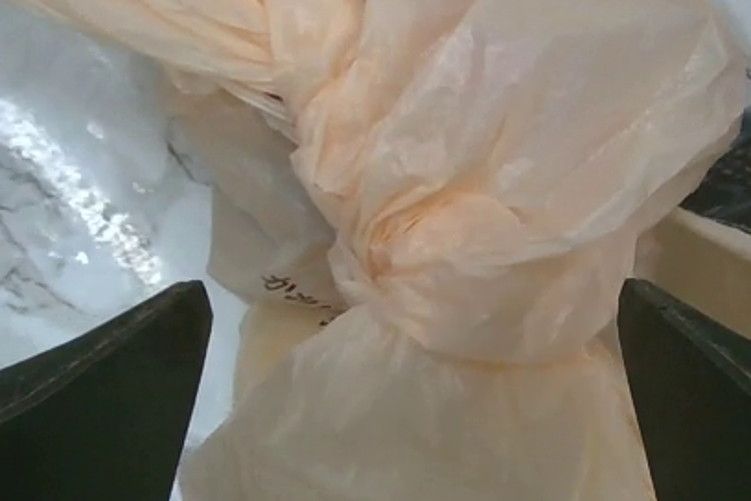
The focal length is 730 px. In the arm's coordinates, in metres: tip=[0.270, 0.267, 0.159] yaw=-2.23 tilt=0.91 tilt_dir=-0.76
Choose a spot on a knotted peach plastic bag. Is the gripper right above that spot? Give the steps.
Knotted peach plastic bag: pixel (497, 85)
Where the gripper would land: (409, 296)
Error right in the picture ≈ 0.017 m
Error up in the picture ≈ 0.042 m
Picture right, in the arm's axes = (cos(yaw), sin(yaw)) = (cos(-2.23), sin(-2.23)) = (-0.612, -0.790)
Picture up, in the arm's axes = (-sin(yaw), cos(yaw)) = (0.790, -0.612)
Move = error right × picture right + error up × picture up = 0.017 × (-0.612, -0.790) + 0.042 × (0.790, -0.612) = (0.023, -0.039) m
Goal = tip + move = (0.270, 0.267) + (0.023, -0.039) = (0.293, 0.228) m
Distance to move = √(0.023² + (-0.039)²) = 0.045 m
Lined up (within 0.02 m)? 0.045 ≥ 0.02, so no
